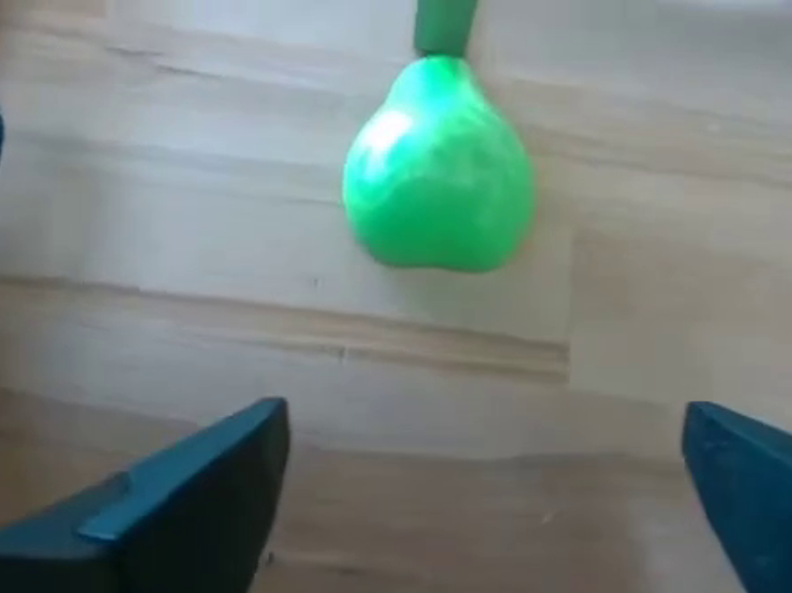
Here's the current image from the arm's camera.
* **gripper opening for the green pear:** 4cm
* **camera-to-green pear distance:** 13cm
